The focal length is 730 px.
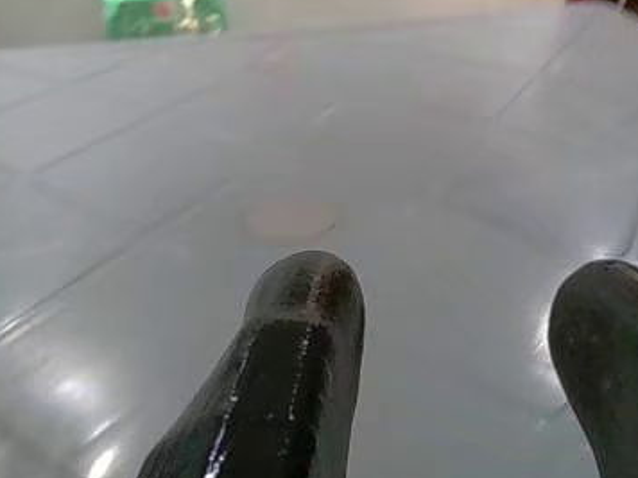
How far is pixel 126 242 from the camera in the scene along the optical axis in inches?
15.33

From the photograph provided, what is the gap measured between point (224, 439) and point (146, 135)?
1.562ft

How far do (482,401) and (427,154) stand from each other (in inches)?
8.94

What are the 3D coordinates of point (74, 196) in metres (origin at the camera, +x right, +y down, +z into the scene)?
(-0.139, -0.025, 0.443)

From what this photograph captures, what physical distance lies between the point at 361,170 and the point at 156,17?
1220mm

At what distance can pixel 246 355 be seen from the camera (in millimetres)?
73

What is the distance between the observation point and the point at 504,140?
1.543 ft

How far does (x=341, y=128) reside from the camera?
1.665 feet

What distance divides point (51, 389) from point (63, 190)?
186 millimetres

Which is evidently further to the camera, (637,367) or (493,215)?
(493,215)

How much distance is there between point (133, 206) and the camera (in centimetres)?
42.4

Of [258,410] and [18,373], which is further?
[18,373]

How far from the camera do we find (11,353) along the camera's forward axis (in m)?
0.316

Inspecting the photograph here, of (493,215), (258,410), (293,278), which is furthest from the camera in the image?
(493,215)

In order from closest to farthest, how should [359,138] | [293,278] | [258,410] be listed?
[258,410]
[293,278]
[359,138]

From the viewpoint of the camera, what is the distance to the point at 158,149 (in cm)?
49.6

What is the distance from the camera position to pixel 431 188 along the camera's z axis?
41.4cm

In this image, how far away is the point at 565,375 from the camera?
0.097m

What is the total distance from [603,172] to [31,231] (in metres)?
0.322

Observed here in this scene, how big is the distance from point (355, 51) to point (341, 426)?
0.742m

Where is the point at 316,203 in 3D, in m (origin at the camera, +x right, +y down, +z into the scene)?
(0.000, -0.020, 0.411)

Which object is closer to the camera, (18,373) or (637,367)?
(637,367)

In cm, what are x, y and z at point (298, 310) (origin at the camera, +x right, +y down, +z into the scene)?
(-0.2, 0.8, 7.9)
